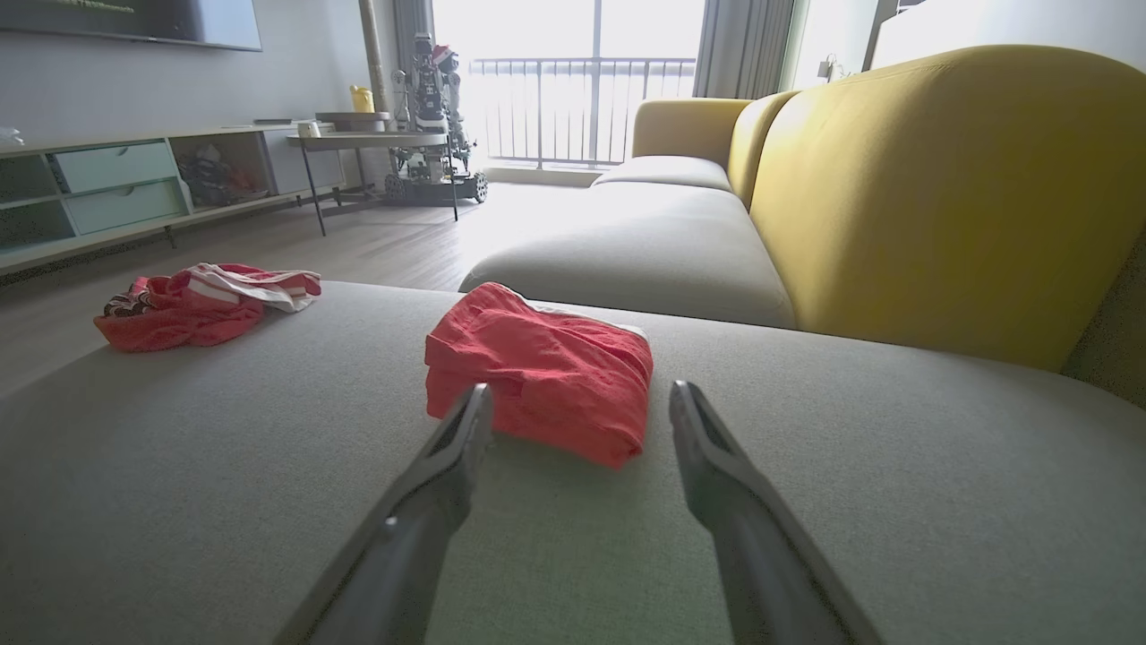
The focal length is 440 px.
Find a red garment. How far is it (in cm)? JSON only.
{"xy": [562, 364], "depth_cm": 27.5}
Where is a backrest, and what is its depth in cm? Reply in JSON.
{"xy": [949, 198], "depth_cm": 45.8}
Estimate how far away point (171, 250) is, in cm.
197.2
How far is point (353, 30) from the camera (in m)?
2.97
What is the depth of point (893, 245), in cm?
50.0
